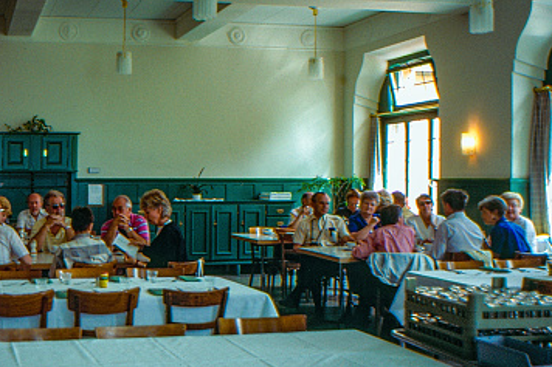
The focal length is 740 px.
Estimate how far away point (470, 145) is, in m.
10.961
